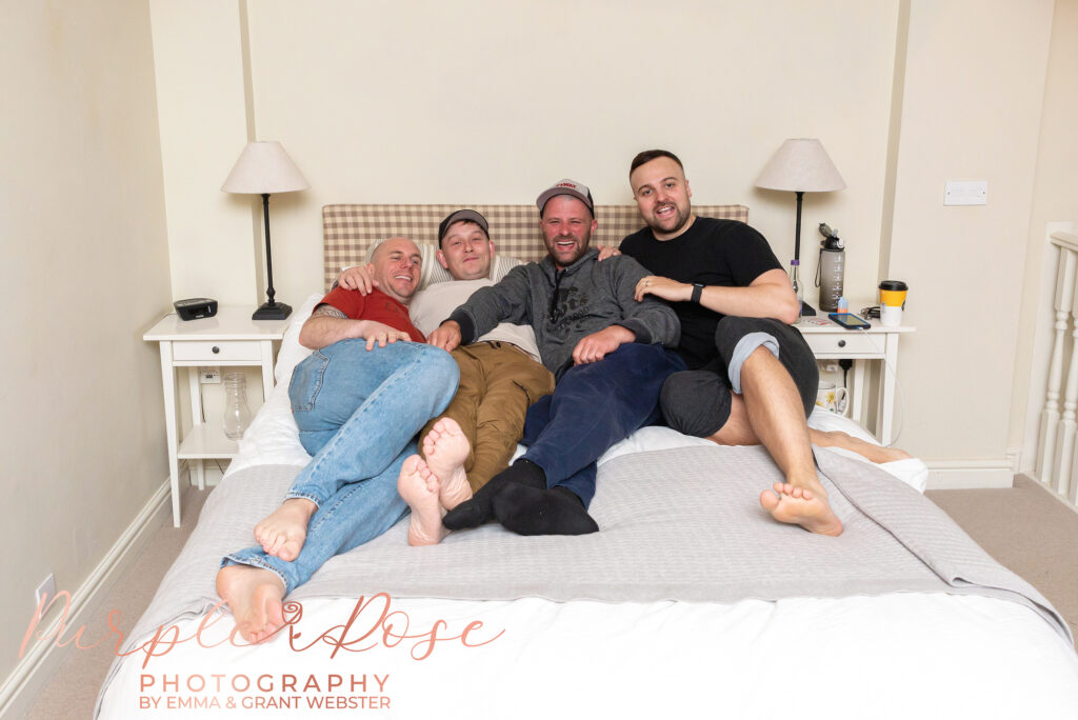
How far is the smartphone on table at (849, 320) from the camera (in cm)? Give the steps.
Edge pixels: (828, 314), (870, 327)
True size ≈ 15.2 cm
Size in the image = √((870 - 828)² + (327 - 314)²) = 44 px
Focal length ≈ 890 px
Distance from the camera = focal length × true size / size in the image = 890 × 15.2 / 44 = 307.5 cm
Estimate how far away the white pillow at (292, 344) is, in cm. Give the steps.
Edge pixels: (312, 293), (285, 386)
True size ≈ 29.2 cm
Size in the image = √((312 - 285)² + (386 - 293)²) = 97 px
Distance from the camera = focal length × true size / size in the image = 890 × 29.2 / 97 = 267.9 cm
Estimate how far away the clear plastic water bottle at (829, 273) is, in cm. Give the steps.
Edge pixels: (832, 228), (829, 312)
True size ≈ 30.0 cm
Size in the image = √((832 - 829)² + (312 - 228)²) = 84 px
Distance from the camera = focal length × true size / size in the image = 890 × 30.0 / 84 = 317.9 cm
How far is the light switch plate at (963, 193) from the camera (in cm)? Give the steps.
Edge pixels: (944, 193), (987, 193)
True size ≈ 15.4 cm
Size in the image = 987 - 944 = 43 px
Distance from the camera = focal length × true size / size in the image = 890 × 15.4 / 43 = 318.7 cm
